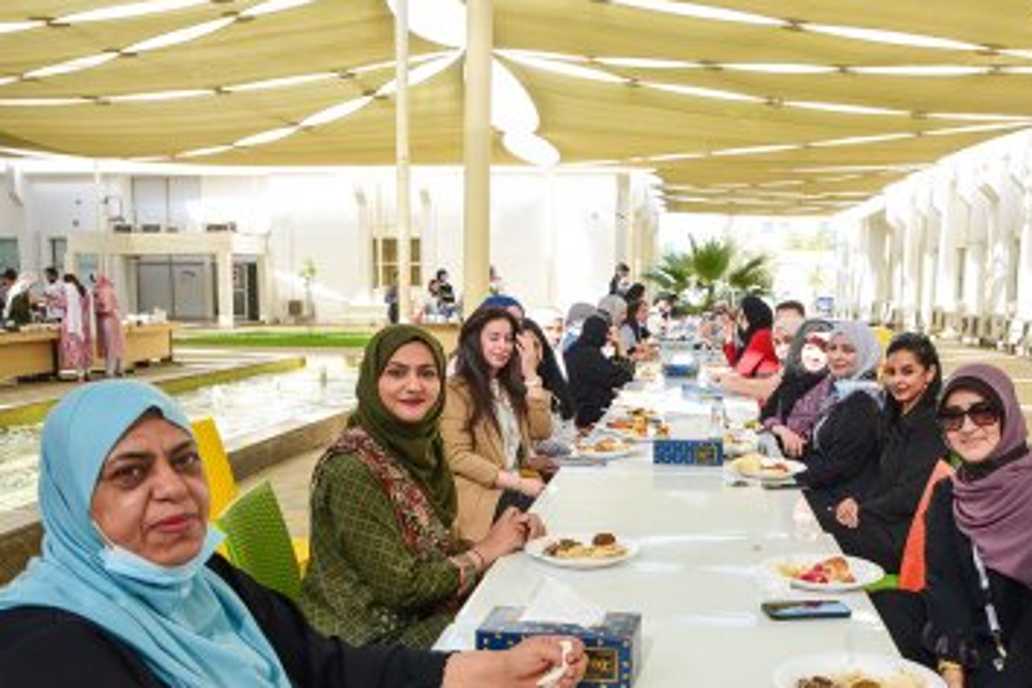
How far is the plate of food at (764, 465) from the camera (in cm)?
396.1
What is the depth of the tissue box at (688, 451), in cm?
419.7
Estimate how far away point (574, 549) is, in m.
2.75
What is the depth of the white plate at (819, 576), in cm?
259.6
